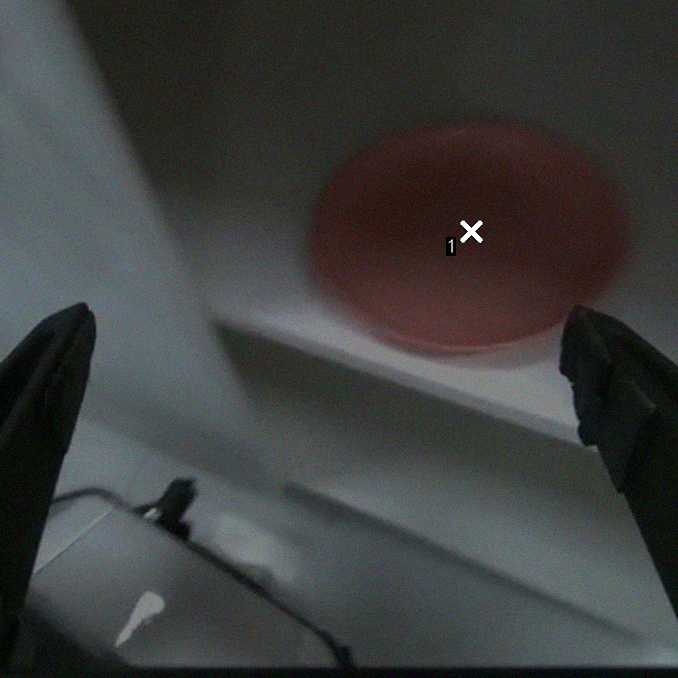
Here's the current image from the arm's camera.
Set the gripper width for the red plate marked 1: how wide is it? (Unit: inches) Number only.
6.9
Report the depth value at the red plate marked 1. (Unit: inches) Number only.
13.9
